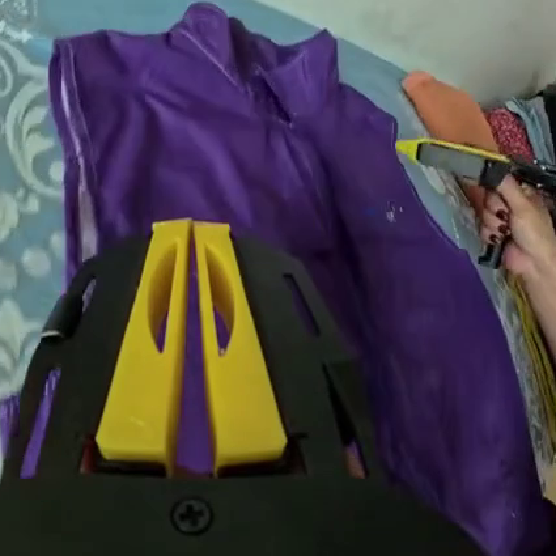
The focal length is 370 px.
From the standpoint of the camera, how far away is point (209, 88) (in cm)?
28.4

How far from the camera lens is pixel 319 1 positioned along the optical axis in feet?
1.65

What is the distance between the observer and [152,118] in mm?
243

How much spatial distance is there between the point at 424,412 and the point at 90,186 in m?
0.33

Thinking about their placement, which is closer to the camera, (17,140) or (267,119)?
(17,140)

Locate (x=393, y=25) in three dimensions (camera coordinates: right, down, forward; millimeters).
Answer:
(251, -476, 609)

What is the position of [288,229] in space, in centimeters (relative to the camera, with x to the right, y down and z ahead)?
(0.9, -3.8, 29.0)

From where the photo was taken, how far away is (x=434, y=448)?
0.31 meters

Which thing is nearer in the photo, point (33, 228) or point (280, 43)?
point (33, 228)

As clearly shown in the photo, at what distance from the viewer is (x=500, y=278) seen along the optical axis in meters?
0.60

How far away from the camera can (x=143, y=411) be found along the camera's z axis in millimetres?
67

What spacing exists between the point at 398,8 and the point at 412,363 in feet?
2.05

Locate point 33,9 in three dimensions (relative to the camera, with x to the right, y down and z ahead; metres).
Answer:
(-0.199, -0.231, 0.213)

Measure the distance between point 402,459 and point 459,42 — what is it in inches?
34.47

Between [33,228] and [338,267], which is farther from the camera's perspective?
[338,267]

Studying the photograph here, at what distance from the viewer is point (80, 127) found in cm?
20.4

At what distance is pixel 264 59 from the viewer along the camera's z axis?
1.187ft

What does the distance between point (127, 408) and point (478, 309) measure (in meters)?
0.48

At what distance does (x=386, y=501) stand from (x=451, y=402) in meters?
0.35

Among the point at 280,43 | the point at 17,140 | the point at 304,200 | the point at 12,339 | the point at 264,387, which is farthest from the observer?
the point at 280,43

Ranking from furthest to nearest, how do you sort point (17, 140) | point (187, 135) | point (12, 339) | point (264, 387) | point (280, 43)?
point (280, 43), point (187, 135), point (17, 140), point (12, 339), point (264, 387)

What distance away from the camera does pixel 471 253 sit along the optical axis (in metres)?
0.56

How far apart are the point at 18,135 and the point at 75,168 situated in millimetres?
47
